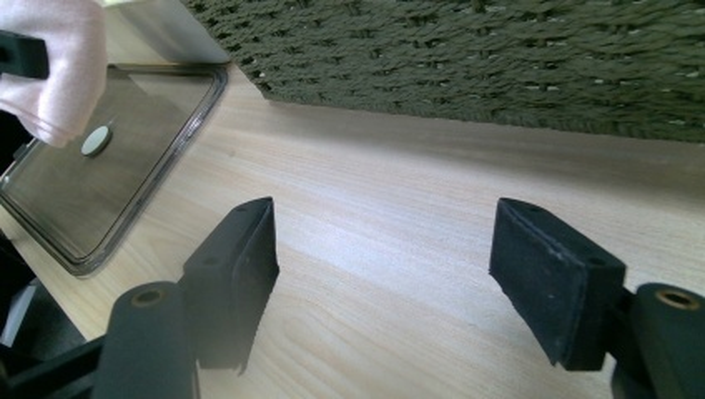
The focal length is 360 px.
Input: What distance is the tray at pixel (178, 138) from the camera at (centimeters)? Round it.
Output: 29 cm
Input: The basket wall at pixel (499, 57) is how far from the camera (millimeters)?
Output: 137 mm
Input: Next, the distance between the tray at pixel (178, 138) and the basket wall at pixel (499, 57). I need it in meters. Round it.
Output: 0.25 m
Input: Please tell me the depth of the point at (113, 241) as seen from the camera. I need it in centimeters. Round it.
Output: 27 cm
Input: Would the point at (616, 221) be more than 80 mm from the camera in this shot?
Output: yes
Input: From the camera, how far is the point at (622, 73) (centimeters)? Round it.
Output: 12 cm
